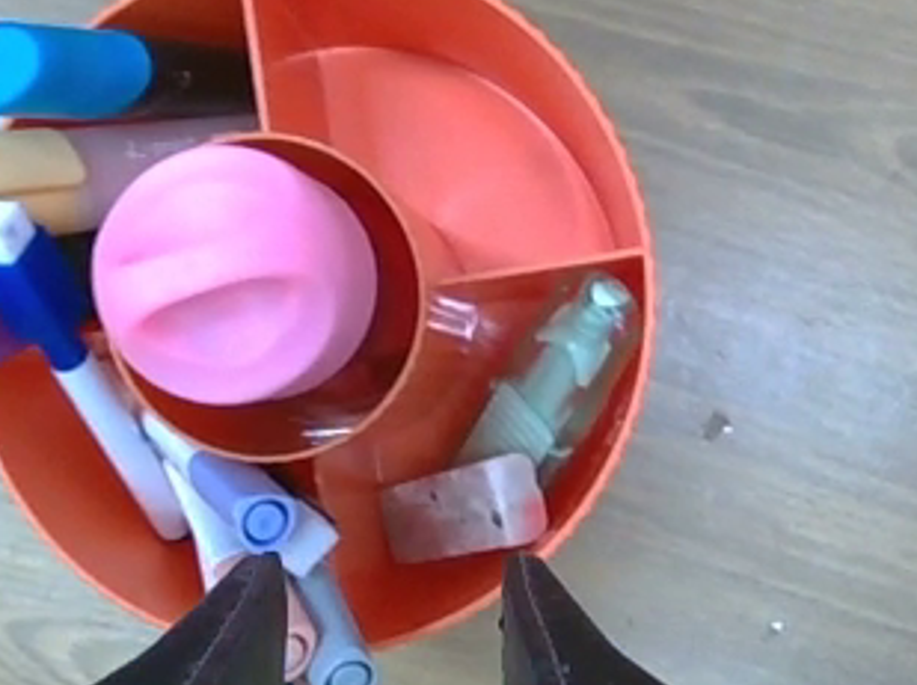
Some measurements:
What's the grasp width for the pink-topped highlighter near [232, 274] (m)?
0.045 m.
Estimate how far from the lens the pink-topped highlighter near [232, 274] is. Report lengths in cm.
17.5 cm.
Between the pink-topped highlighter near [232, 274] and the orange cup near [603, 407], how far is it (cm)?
10.7 cm.
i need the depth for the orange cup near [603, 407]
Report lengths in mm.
256 mm.
